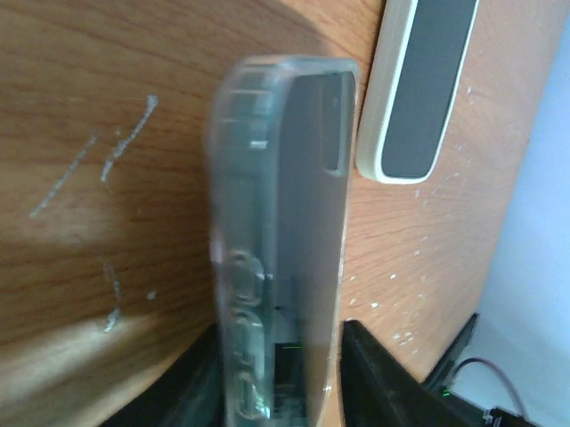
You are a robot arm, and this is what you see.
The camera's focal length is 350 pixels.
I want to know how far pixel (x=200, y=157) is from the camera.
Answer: About 0.085 meters from the camera.
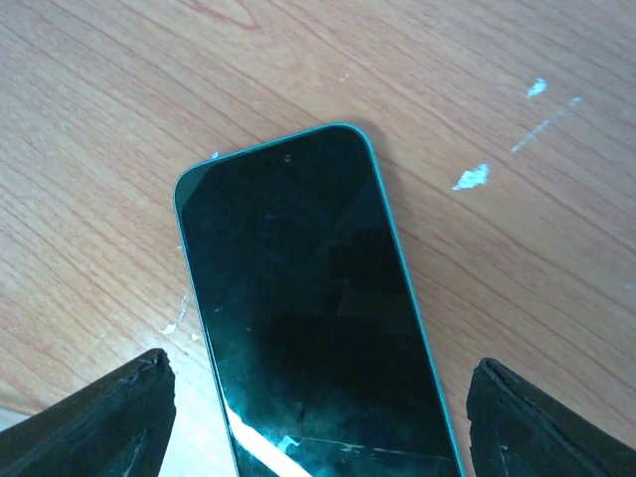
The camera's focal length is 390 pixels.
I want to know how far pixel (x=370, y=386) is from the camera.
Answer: About 0.122 meters from the camera.
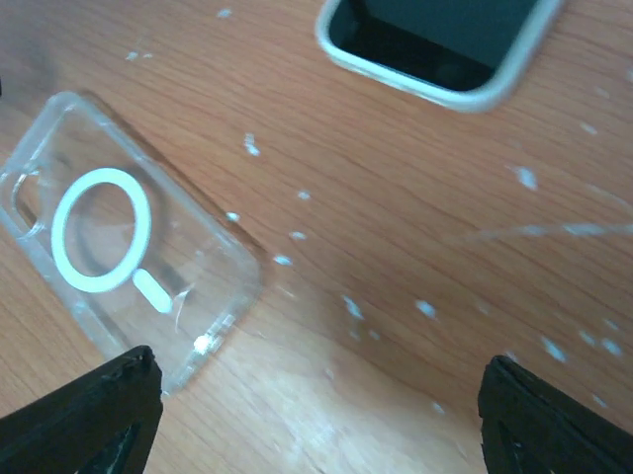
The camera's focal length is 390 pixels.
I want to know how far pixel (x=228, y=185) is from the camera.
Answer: About 0.167 meters from the camera.
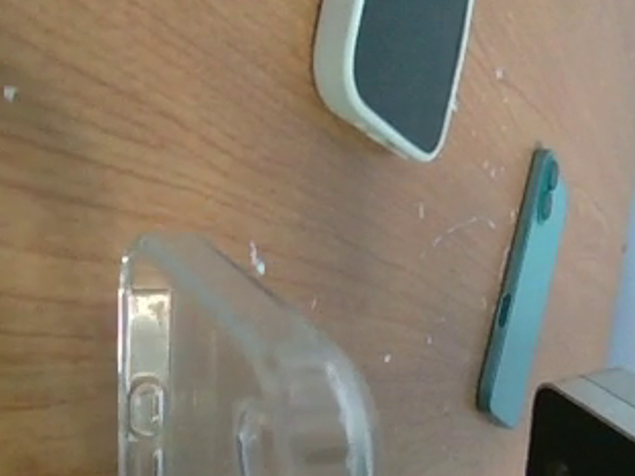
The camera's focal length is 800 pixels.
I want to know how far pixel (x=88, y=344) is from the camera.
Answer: About 0.153 meters from the camera.
